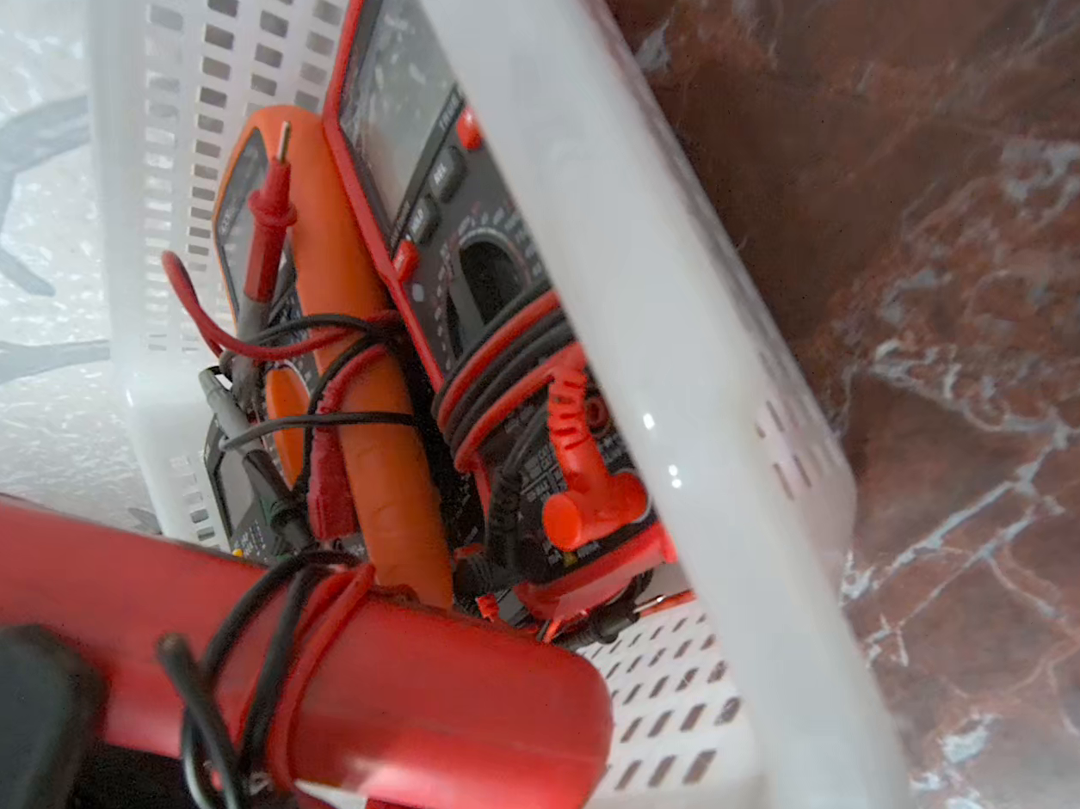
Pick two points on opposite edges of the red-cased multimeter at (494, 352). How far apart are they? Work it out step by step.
True span: about 16.7 cm
Endpoints: (346, 22), (606, 600)
Span in pixels = sqrt((606 - 346)^2 + (600 - 22)^2) = 634 px
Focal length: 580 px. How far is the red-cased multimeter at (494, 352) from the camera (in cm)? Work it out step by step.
Depth = focal length * true span / span in pixels = 580 * 16.7 / 634 = 15.3 cm
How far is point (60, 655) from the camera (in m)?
0.081
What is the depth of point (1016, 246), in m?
0.116
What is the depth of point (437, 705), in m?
0.097
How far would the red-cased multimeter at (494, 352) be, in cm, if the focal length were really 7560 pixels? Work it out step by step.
Depth = focal length * true span / span in pixels = 7560 * 16.7 / 634 = 199.1 cm
